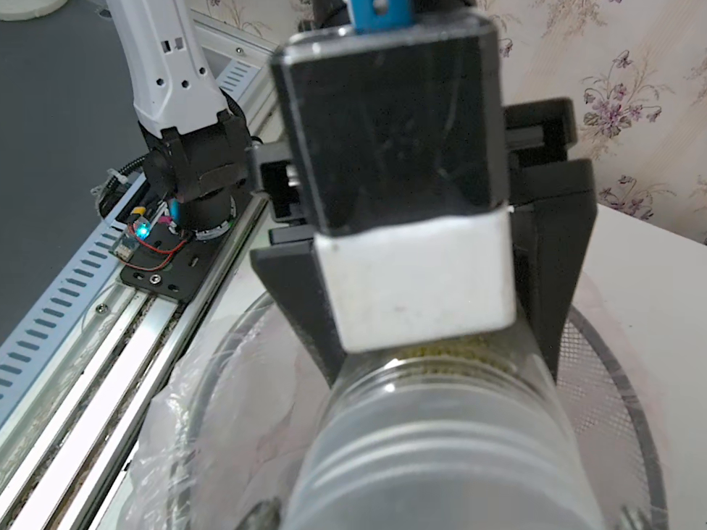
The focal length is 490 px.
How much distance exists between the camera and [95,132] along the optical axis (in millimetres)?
635

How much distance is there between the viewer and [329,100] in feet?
0.212

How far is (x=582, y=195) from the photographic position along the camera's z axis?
0.446 ft

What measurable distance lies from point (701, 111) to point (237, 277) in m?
0.638

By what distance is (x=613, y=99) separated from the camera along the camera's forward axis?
2.076 ft

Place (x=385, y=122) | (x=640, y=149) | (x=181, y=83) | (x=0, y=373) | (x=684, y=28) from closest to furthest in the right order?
(x=385, y=122) → (x=181, y=83) → (x=0, y=373) → (x=684, y=28) → (x=640, y=149)

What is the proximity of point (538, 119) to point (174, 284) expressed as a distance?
46.3 cm

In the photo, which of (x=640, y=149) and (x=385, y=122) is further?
(x=640, y=149)

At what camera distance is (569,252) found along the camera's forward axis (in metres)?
0.144

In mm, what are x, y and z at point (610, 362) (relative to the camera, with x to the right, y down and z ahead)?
(151, 53, 264)

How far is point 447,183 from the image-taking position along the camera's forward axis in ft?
0.216

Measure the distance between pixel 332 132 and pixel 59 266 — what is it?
0.551 meters

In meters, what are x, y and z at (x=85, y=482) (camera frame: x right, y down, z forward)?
(-0.213, 0.166, 0.454)

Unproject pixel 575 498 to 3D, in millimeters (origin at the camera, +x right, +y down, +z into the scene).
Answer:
(36, 35, 74)

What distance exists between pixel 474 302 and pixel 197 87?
1.377ft

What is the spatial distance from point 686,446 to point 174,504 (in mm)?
579

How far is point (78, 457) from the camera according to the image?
1.514 ft

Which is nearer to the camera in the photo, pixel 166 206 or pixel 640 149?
pixel 166 206

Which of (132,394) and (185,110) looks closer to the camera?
(185,110)

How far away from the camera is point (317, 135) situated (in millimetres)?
67

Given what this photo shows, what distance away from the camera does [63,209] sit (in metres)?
0.577

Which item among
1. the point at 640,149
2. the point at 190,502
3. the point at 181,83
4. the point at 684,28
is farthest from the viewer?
the point at 640,149

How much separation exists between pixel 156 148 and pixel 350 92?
437mm
